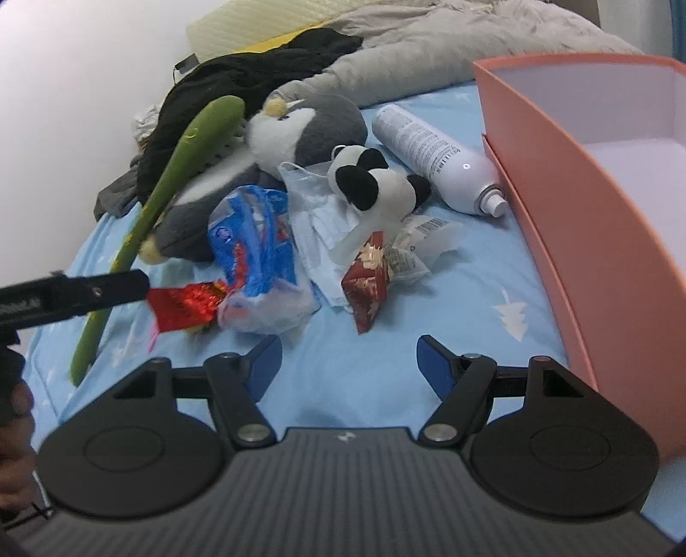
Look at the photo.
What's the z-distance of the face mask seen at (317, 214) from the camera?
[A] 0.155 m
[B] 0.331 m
[B] 0.331 m
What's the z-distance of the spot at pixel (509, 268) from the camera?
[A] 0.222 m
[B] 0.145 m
[A] 0.222 m
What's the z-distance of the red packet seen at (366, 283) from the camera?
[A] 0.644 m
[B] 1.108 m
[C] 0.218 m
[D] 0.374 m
[C] 0.218 m
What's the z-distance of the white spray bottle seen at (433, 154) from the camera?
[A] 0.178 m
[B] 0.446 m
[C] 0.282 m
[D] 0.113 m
[C] 0.282 m
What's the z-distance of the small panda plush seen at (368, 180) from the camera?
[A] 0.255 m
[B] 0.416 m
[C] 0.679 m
[A] 0.255 m
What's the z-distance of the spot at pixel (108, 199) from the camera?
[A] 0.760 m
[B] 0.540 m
[A] 0.760 m
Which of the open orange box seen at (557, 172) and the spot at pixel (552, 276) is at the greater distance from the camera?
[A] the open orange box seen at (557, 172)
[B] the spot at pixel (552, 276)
[B] the spot at pixel (552, 276)
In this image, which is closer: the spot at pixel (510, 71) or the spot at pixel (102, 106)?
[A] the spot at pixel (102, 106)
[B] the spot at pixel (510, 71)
[B] the spot at pixel (510, 71)
